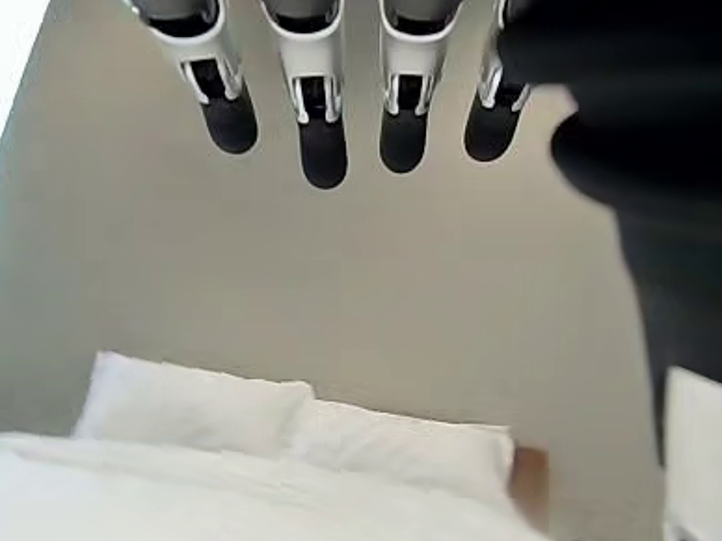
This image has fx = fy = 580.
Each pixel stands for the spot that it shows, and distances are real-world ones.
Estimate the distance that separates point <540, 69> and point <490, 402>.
1.31 metres.
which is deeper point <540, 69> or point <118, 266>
Point <118, 266>.
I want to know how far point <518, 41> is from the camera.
0.07 metres.
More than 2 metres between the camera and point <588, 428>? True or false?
False.
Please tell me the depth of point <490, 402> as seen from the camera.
1.31 metres.
